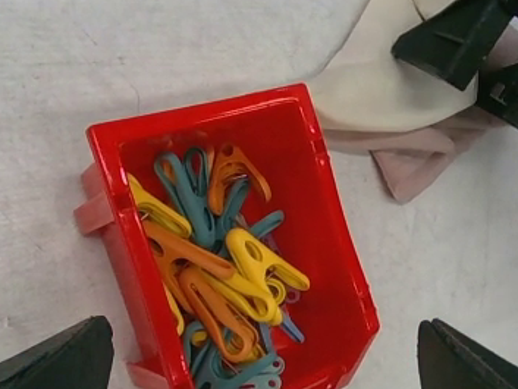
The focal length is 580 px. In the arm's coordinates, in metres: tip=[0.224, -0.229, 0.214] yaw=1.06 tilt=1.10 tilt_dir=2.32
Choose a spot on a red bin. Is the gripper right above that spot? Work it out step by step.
Red bin: at (270, 124)
Going straight down, the gripper lands at: (90, 331)
Error right in the image ≈ 0.074 m
Error up in the image ≈ 0.113 m
Image right, in the arm's axes = (cos(yaw), sin(yaw)) = (cos(1.06), sin(1.06)) = (0.489, 0.872)
Image up, in the arm's axes = (-sin(yaw), cos(yaw)) = (-0.872, 0.489)
Move = error right × image right + error up × image up = 0.074 × (0.489, 0.872) + 0.113 × (-0.872, 0.489) = (-0.062, 0.120) m
Target = tip + move = (0.224, -0.229) + (-0.062, 0.120) = (0.162, -0.109) m
Distance to move = √((-0.062)² + 0.120²) = 0.135 m
Lined up (within 0.02 m)? 0.135 ≥ 0.02, so no
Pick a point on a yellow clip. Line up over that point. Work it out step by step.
Yellow clip: at (179, 226)
Going straight down, the gripper lands at: (90, 331)
Error right in the image ≈ 0.038 m
Error up in the image ≈ 0.058 m
Image right, in the arm's axes = (cos(yaw), sin(yaw)) = (cos(1.06), sin(1.06)) = (0.489, 0.872)
Image up, in the arm's axes = (-sin(yaw), cos(yaw)) = (-0.872, 0.489)
Move = error right × image right + error up × image up = 0.038 × (0.489, 0.872) + 0.058 × (-0.872, 0.489) = (-0.032, 0.061) m
Target = tip + move = (0.224, -0.229) + (-0.032, 0.061) = (0.192, -0.168) m
Distance to move = √((-0.032)² + 0.061²) = 0.069 m
Lined up before moving (within 0.02 m)? 0.069 ≥ 0.02, so no
